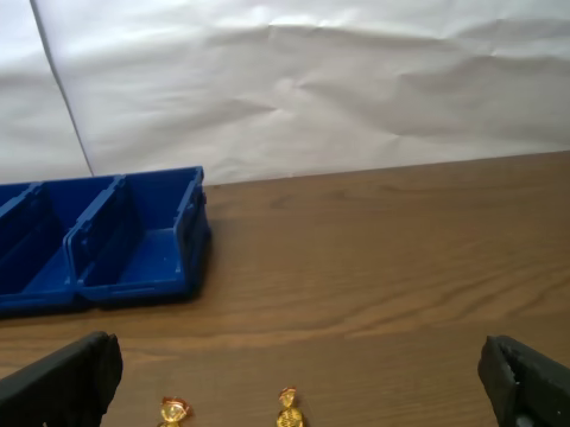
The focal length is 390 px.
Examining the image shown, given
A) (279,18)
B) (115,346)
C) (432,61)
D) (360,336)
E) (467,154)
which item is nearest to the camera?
(115,346)

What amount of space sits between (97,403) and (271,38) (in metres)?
0.513

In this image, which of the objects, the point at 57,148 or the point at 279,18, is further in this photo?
the point at 57,148

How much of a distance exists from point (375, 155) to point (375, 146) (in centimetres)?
1.6

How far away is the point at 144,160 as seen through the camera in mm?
596

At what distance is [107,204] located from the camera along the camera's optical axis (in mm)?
415

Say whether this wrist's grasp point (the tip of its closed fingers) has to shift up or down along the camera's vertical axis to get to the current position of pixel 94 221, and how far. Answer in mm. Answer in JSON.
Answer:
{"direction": "up", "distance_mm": 24}

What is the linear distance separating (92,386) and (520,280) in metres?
0.387

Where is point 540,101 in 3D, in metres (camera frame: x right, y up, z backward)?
(0.401, 0.176, -0.587)

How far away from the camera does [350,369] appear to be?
0.294 metres

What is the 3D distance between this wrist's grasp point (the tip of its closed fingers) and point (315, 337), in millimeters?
240

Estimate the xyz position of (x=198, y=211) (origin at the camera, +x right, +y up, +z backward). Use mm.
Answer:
(-93, 2, -428)

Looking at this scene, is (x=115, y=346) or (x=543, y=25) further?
(x=543, y=25)

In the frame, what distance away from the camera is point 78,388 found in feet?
0.269

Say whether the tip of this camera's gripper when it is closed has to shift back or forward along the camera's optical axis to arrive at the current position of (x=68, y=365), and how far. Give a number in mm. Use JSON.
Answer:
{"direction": "back", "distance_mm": 21}

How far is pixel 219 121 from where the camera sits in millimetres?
571

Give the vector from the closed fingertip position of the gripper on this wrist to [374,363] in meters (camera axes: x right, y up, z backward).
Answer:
(0.064, -0.085, -0.197)

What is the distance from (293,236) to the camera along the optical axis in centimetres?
47.0

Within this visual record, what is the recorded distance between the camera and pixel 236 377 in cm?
29.9

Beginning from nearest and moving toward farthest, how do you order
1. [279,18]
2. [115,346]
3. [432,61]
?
1. [115,346]
2. [279,18]
3. [432,61]

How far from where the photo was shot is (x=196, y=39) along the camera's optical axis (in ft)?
1.701

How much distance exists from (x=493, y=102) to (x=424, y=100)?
0.368ft

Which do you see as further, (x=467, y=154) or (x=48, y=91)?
(x=467, y=154)

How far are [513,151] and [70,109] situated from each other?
2.244ft

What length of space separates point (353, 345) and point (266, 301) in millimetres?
96

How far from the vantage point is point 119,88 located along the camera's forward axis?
1.786ft

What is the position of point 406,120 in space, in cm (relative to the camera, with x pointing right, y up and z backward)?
(18.7, 14.3, -58.8)
